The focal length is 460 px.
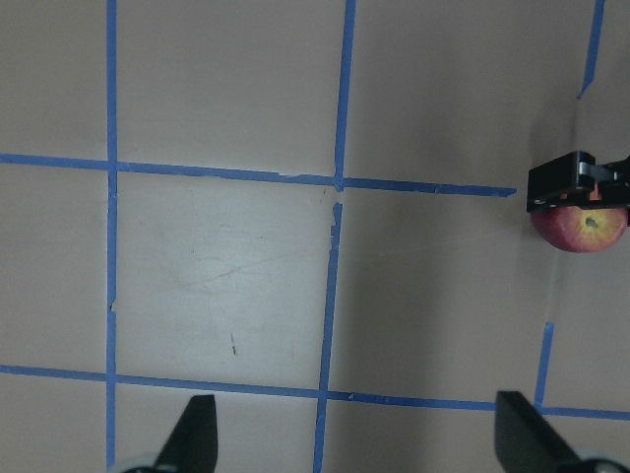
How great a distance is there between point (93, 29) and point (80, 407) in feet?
1.341

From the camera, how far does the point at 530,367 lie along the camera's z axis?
0.508 m

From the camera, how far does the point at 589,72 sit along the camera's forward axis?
1.450ft

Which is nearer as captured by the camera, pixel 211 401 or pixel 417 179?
pixel 211 401

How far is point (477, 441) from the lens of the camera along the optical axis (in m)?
0.528

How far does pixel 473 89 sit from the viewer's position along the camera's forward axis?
0.449m

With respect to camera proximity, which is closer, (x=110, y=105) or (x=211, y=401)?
(x=211, y=401)

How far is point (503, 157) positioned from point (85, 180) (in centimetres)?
42.8

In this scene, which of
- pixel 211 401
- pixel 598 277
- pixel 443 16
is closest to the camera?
pixel 211 401

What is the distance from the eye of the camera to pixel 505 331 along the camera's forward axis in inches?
19.71

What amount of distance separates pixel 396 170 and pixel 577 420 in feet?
1.156

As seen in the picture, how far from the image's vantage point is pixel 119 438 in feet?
1.743

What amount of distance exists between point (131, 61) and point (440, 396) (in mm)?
479

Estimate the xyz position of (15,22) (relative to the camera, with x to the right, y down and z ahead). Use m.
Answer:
(-0.300, -0.208, 0.446)

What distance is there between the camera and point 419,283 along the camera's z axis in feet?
1.612

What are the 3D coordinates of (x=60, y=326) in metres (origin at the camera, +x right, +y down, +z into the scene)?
(-0.291, 0.101, 0.509)

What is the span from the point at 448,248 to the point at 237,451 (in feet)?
1.093

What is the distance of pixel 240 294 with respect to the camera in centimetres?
49.7

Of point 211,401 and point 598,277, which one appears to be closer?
point 211,401

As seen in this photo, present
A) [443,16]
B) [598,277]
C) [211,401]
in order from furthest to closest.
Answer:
[598,277], [443,16], [211,401]

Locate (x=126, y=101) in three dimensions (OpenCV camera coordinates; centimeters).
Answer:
(-19.7, -13.3, 46.0)

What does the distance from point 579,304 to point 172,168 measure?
17.80 inches

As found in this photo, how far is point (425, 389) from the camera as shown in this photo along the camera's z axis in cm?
51.4
